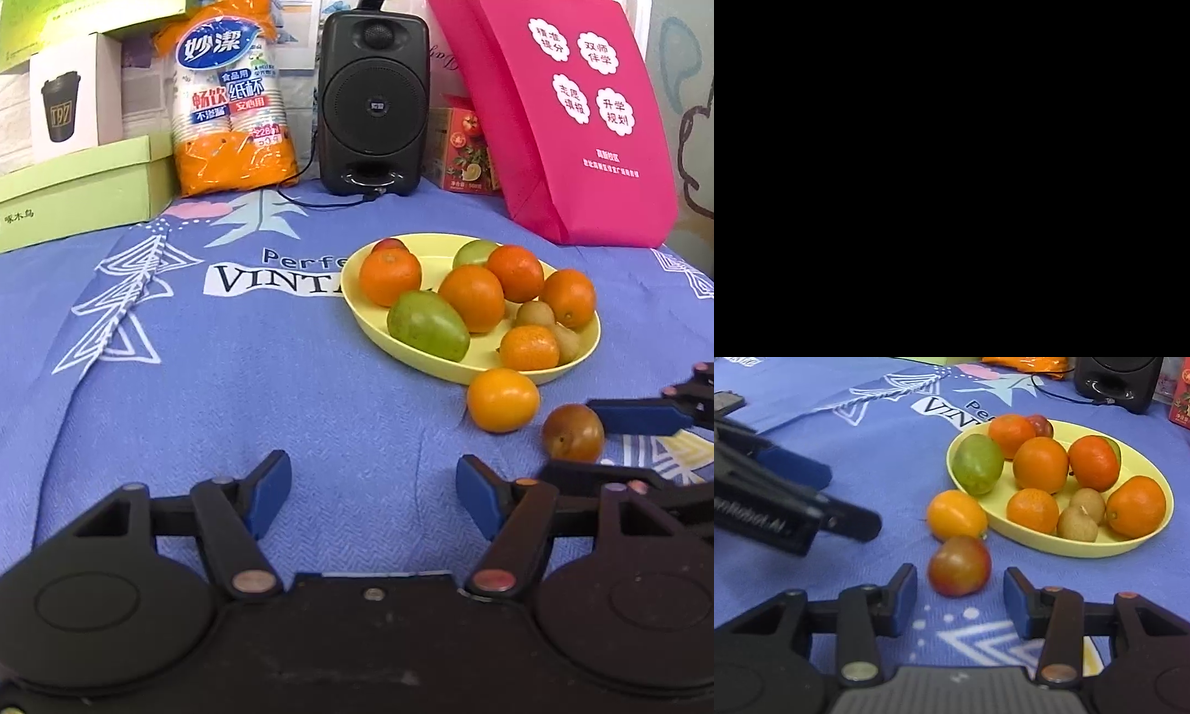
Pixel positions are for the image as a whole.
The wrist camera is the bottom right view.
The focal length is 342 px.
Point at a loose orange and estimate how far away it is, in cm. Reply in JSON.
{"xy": [956, 515], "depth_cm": 19.0}
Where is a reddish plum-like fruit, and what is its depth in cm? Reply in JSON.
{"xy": [959, 566], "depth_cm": 15.6}
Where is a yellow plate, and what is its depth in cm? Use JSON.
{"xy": [1129, 544], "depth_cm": 18.5}
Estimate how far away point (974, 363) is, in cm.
55.3
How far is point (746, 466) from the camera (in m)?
0.113
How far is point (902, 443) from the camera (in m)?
0.303
